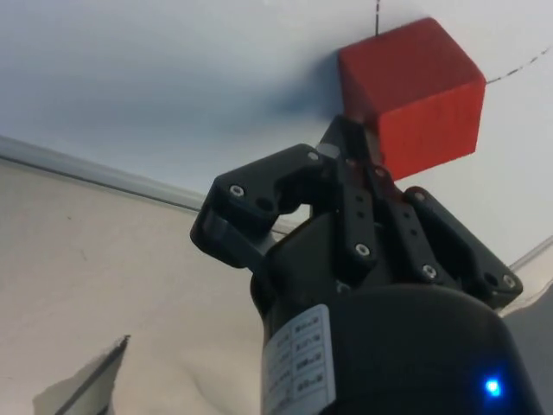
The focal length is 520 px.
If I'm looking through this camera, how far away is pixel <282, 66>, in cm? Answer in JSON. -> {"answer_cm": 26.6}
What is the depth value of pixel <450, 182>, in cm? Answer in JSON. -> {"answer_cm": 38.4}
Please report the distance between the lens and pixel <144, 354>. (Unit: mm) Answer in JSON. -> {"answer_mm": 445}
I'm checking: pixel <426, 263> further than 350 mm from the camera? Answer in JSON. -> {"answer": false}
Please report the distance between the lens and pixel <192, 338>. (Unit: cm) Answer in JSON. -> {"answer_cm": 45.0}
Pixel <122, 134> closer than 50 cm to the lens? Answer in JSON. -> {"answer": true}
